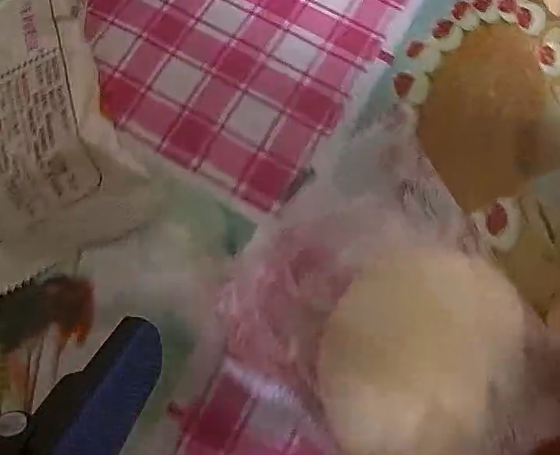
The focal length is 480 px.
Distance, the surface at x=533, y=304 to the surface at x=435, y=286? 6.0cm
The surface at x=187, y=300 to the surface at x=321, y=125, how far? 6.3cm
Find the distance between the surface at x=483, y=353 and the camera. 9.3cm
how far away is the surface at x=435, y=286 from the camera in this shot 9.6cm
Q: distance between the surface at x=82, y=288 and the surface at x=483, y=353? 10.7cm
